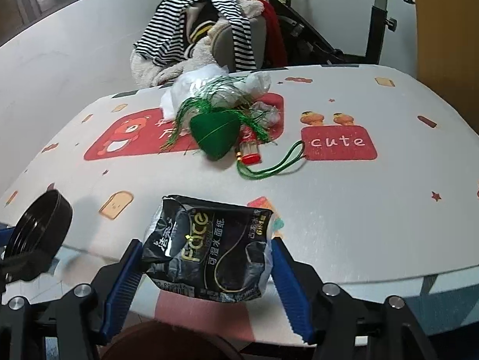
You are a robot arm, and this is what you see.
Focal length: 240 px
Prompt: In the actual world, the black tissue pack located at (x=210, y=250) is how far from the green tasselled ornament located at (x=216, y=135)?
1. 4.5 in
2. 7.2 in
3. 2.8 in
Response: 2.

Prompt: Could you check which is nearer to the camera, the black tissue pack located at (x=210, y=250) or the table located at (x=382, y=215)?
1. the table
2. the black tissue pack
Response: 2.

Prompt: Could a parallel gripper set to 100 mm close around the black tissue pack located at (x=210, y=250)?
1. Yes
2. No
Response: 1.

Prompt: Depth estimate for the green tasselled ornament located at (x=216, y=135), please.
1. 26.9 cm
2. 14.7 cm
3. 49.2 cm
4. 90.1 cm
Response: 1.

